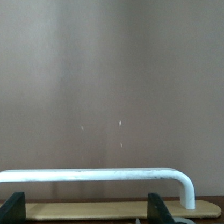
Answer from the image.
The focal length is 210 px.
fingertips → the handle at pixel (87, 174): 2.3 centimeters
